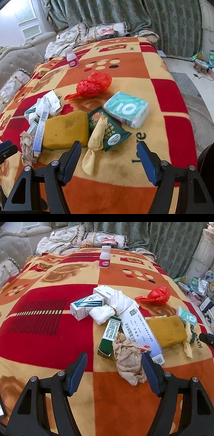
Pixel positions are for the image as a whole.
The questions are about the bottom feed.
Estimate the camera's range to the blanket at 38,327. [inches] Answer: 7.3 in
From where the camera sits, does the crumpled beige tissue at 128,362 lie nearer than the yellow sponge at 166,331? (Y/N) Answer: Y
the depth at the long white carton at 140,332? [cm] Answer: 16.9 cm
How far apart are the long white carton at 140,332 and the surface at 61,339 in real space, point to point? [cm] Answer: 14.4 cm
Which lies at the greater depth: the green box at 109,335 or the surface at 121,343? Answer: The green box at 109,335
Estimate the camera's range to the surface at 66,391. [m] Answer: 0.063 m
